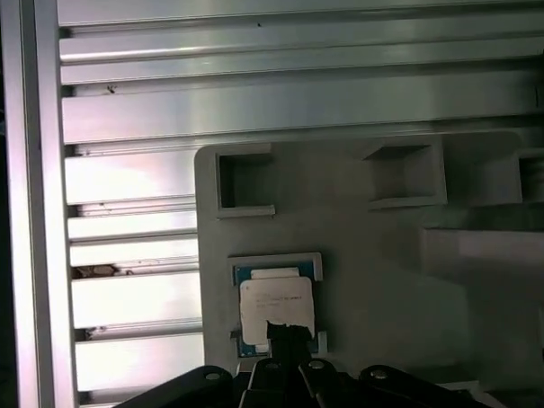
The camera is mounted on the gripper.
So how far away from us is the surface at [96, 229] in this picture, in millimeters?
229 mm
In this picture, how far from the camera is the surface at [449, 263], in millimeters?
201 mm
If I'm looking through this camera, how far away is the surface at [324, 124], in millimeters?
239 mm
